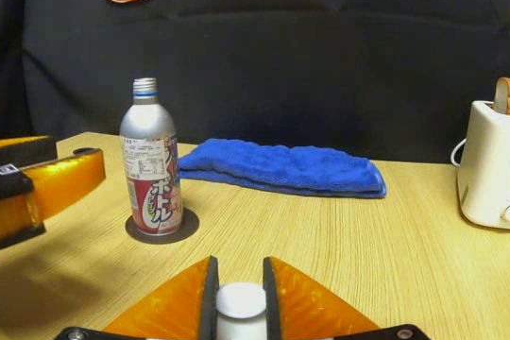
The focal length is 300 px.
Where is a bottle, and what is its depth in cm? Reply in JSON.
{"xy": [150, 161], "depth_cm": 29.6}
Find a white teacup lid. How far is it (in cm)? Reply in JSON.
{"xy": [241, 304], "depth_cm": 11.1}
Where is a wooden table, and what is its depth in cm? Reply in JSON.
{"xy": [433, 274], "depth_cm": 22.9}
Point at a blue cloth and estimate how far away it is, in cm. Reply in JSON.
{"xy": [281, 168], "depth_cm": 48.3}
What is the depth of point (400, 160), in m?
0.53
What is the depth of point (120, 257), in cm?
29.1
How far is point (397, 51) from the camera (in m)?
0.46
